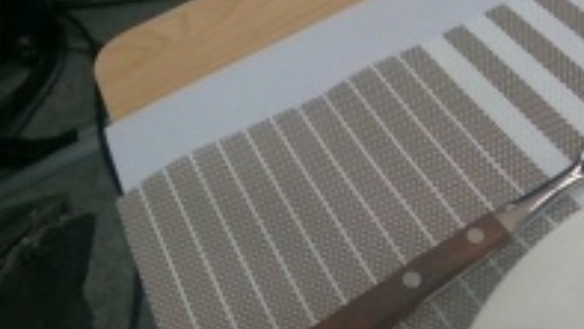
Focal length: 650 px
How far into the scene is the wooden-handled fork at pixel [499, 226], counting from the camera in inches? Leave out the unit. 8.5
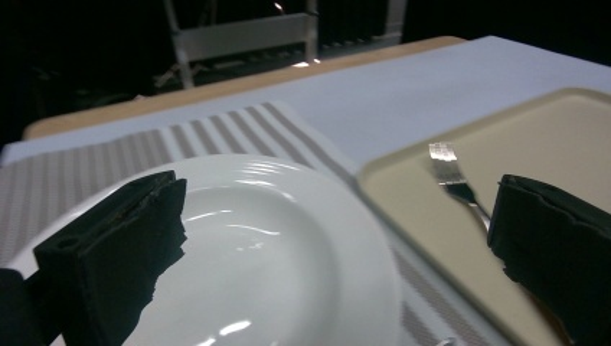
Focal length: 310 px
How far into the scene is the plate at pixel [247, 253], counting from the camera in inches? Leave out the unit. 8.3
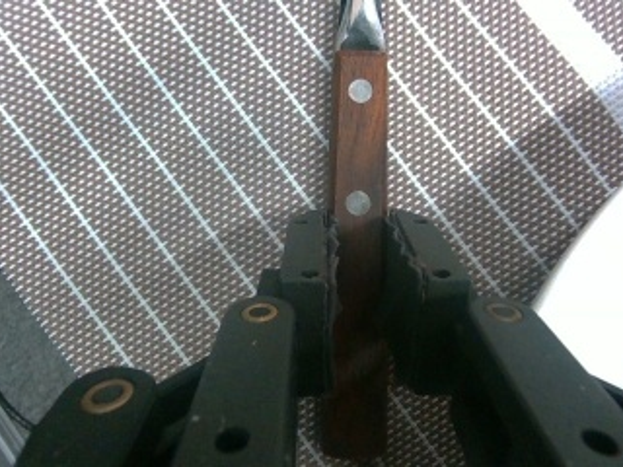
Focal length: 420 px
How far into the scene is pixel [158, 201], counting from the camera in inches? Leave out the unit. 4.4
